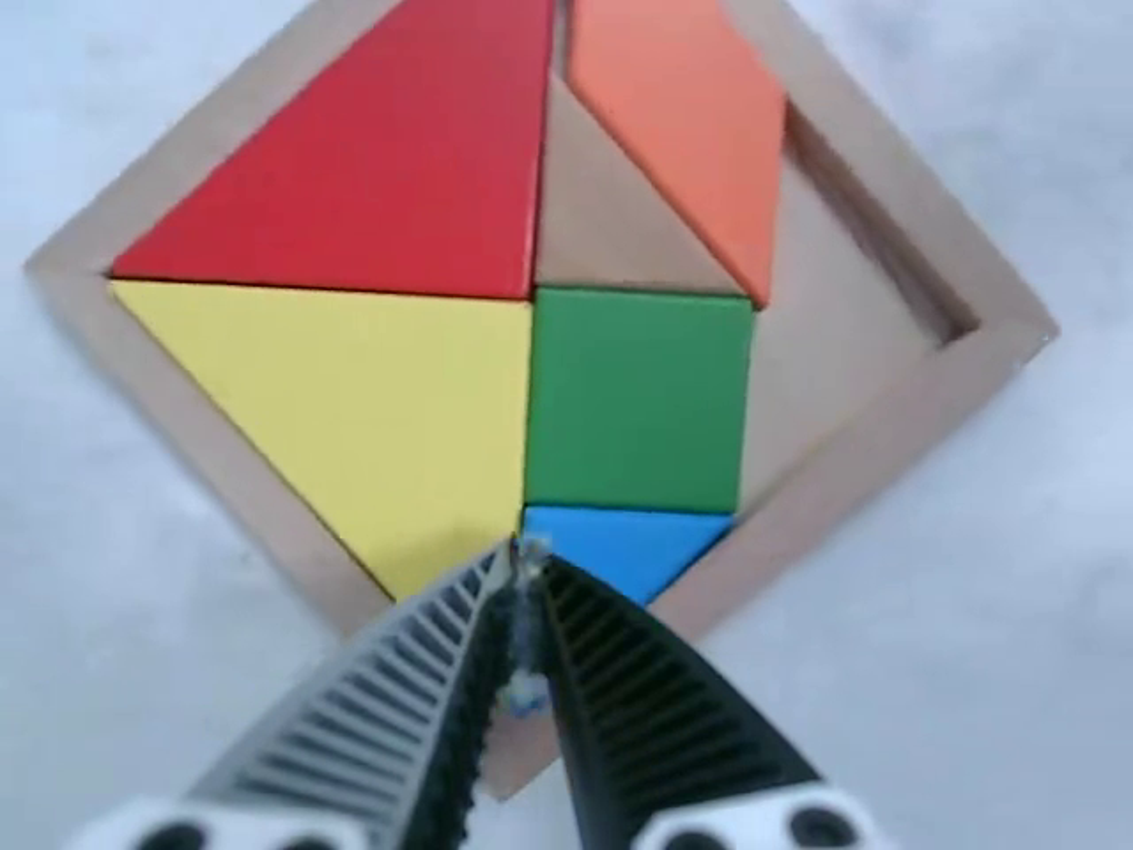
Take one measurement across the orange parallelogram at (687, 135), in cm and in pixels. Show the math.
Real size: about 2.4 cm
Edges: (644, 173), (768, 67)
Apparent size = sqrt((768 - 644)^2 + (173 - 67)^2) = 163 px
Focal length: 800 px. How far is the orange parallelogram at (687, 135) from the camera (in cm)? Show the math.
Distance from the camera = focal length * real size / apparent size = 800 * 2.4 / 163 = 11.8 cm
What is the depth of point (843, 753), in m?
0.13
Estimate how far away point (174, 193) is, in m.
0.12
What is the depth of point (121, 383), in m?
0.13
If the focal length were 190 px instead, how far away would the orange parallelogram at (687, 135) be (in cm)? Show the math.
Distance from the camera = focal length * real size / apparent size = 190 * 2.4 / 163 = 2.8 cm
